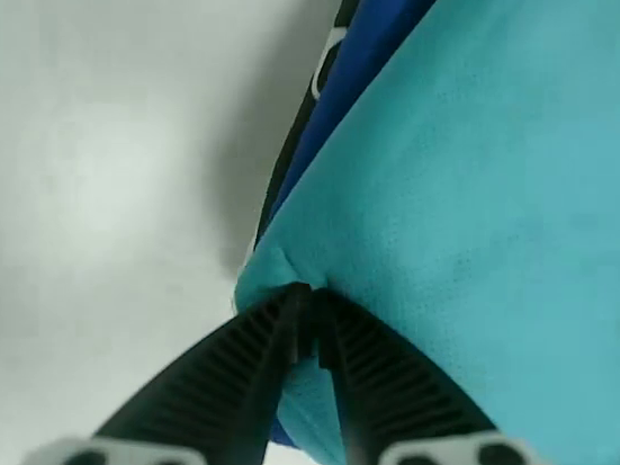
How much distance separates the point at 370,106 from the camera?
120mm

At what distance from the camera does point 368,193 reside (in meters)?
0.118

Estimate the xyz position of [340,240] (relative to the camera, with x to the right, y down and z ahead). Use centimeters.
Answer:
(0.7, 0.2, 12.3)

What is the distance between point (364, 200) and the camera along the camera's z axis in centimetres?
11.9

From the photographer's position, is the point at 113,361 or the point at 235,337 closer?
the point at 235,337

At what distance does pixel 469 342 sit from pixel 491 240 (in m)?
0.027

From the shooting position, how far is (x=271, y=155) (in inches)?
7.18

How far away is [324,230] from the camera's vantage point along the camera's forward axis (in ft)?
0.408

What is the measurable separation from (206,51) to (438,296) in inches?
4.44

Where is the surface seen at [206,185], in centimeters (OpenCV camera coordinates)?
(-3.7, -1.7, 18.5)

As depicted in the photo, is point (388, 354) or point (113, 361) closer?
point (388, 354)

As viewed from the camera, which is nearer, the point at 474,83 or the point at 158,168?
the point at 474,83

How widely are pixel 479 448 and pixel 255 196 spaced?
0.127 metres

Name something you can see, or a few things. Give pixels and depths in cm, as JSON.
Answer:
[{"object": "dark shirt", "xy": [333, 61], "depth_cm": 14.2}]

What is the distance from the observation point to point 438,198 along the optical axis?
0.395ft

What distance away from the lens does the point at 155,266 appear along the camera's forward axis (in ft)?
0.632

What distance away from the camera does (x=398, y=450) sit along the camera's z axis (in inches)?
3.02
